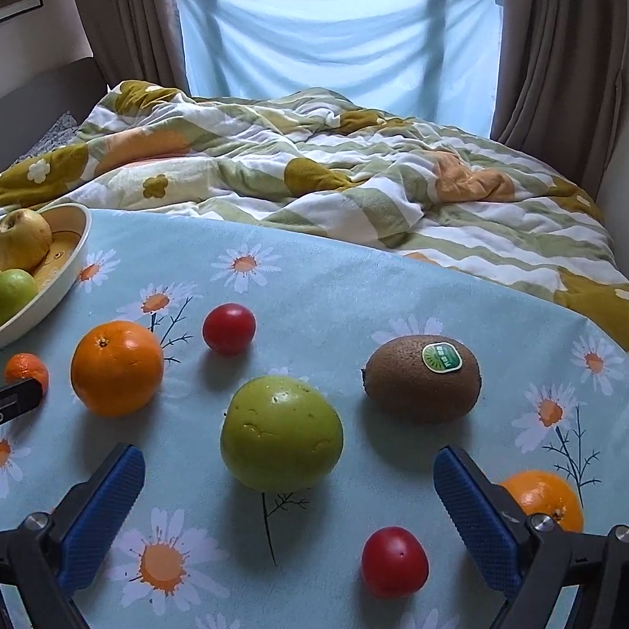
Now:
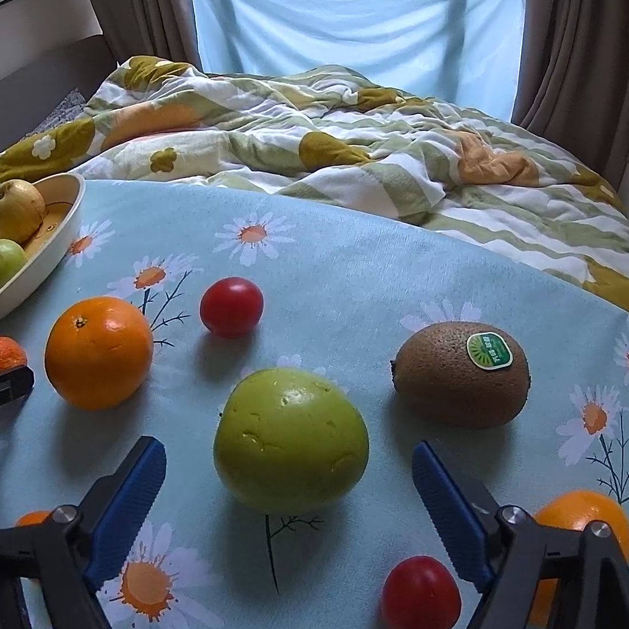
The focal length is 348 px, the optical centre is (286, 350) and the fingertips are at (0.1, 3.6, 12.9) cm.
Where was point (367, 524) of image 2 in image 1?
[346, 501]
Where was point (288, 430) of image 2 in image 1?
[278, 421]
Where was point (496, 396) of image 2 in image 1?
[449, 395]
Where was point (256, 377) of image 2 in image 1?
[252, 383]
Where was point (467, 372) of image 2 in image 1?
[422, 375]
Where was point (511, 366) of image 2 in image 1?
[461, 369]
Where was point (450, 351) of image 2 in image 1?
[408, 359]
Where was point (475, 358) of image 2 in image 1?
[429, 364]
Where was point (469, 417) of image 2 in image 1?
[427, 412]
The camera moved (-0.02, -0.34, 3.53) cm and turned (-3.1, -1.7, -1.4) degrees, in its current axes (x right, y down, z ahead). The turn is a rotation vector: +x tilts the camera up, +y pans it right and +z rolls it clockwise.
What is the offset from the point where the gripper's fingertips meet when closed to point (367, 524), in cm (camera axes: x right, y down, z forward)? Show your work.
Same point in image 1: (346, 501)
Lens distortion: too large to triangulate
Estimated depth ≈ 12.9 cm
Right of the camera ≈ 3.4 cm
Down from the camera ≈ 7.2 cm
From the fingertips = (right, down, depth) - fingertips = (3.4, 7.2, 12.9) - (0.1, 3.6, 12.9) = (3.3, 3.6, 0.0) cm
Between the fingers? no
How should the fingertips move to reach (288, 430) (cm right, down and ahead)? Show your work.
Same point in image 1: (278, 421)
Lens distortion: small
Corrected for the turn = (278, 421) rotated by (3.1, 1.7, 1.4) degrees = (287, 401)
Parallax in y = 401 - 430 = -29 px
Pixels from centre = 401 - 350 = 51 px
Depth = (focal length · move down - pixels from centre · move ahead) / parallax = (348 · (-0.34) - 51 · 3.53) / (-29) = (-118.32 - 180.03) / (-29) = -298.35 / (-29) = 10.3 cm
Right of the camera = (x - centre x) · depth / focal length = (288 - 286) · 10.3 / 348 = 0.1 cm
Down from the camera = (y - centre y) · depth / focal length = (430 - 350) · 10.3 / 348 = 2.4 cm
From the fingertips = (right, down, depth) - fingertips = (0.1, 2.4, 10.3) - (0.1, 3.6, 12.9) = (0.0, -1.2, -2.6) cm
Between the fingers? no
